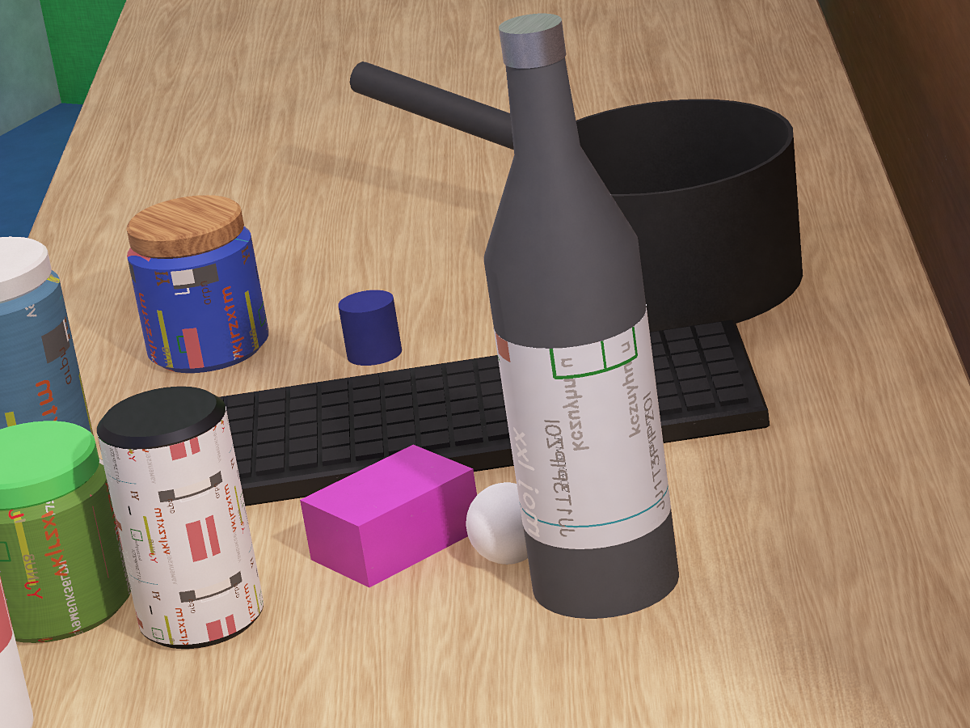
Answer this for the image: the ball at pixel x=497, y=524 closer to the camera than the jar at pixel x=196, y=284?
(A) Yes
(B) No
A
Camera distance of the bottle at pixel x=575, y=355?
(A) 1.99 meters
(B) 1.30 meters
B
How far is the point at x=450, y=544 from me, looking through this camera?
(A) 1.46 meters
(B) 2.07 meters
A
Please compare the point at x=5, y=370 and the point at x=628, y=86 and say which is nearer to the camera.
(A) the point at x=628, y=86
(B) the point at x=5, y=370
B
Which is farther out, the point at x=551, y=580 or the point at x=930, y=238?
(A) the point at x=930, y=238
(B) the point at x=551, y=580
A
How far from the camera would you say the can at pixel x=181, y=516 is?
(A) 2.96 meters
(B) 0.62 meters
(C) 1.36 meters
C
